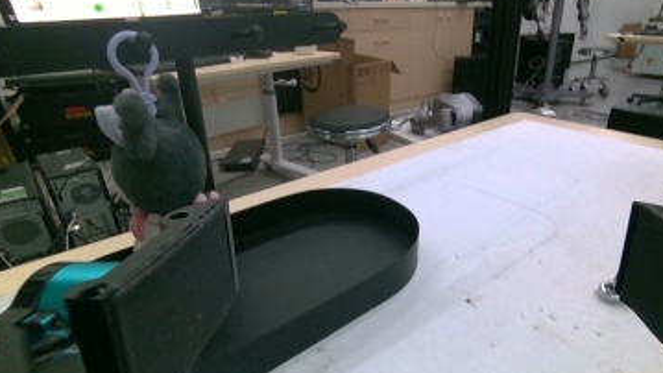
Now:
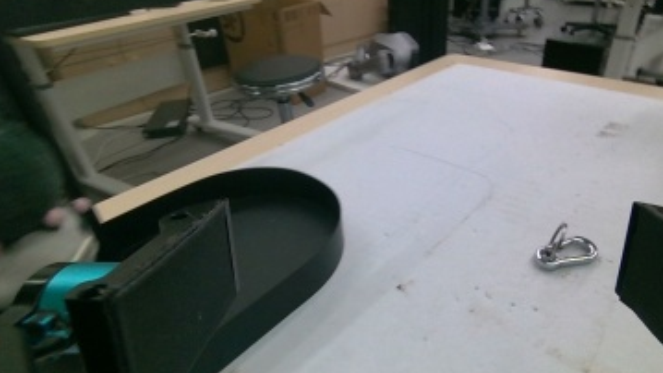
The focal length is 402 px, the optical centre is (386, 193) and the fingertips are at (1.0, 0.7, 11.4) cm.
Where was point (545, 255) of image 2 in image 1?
[609, 289]
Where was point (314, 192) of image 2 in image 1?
[393, 213]
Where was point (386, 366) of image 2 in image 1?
[456, 362]
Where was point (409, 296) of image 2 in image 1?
[477, 308]
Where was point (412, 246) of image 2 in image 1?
[480, 268]
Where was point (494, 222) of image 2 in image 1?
[558, 257]
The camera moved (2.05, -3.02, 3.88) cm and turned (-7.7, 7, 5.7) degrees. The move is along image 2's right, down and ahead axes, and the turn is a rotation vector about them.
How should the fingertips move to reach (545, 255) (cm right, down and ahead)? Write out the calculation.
Same point in image 1: (609, 289)
Lens distortion: small
Without the rotation = (609, 289) rotated by (7.7, -7, -5.7) degrees = (550, 211)
Parallax in y = 211 - 255 = -44 px
Pixels from centre = 211 - 193 = 18 px
Depth = (focal length × move down - pixels from centre × move ahead) / parallax = (402 × (-3.02) - 18 × 3.88) / (-44) = (-1214.04 - 69.84) / (-44) = -1283.88 / (-44) = 29.2 cm
Right of the camera = (x - centre x) × depth / focal length = (545 - 386) × 29.2 / 402 = 11.5 cm
Down from the camera = (y - centre y) × depth / focal length = (255 - 193) × 29.2 / 402 = 4.5 cm
From the fingertips = (right, down, depth) - fingertips = (11.5, 4.5, 29.2) - (1.0, 0.7, 11.4) = (10.5, 3.8, 17.8) cm
Between the fingers? no
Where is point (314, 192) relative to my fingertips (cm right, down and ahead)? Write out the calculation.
Same point in image 1: (393, 213)
Lens distortion: small
Without the rotation = (393, 213) rotated by (7.7, -7, -5.7) degrees = (343, 161)
Parallax in y = 161 - 192 = -31 px
Pixels from centre = 161 - 193 = -32 px
Depth = (focal length × move down - pixels from centre × move ahead) / parallax = (402 × (-3.02) - (-32) × 3.88) / (-31) = (-1214.04 - (-124.16)) / (-31) = -1089.88 / (-31) = 35.2 cm
Right of the camera = (x - centre x) × depth / focal length = (314 - 386) × 35.2 / 402 = -6.3 cm
Down from the camera = (y - centre y) × depth / focal length = (192 - 193) × 35.2 / 402 = -0.1 cm
From the fingertips = (right, down, depth) - fingertips = (-6.3, -0.1, 35.2) - (1.0, 0.7, 11.4) = (-7.3, -0.8, 23.8) cm
Between the fingers? no
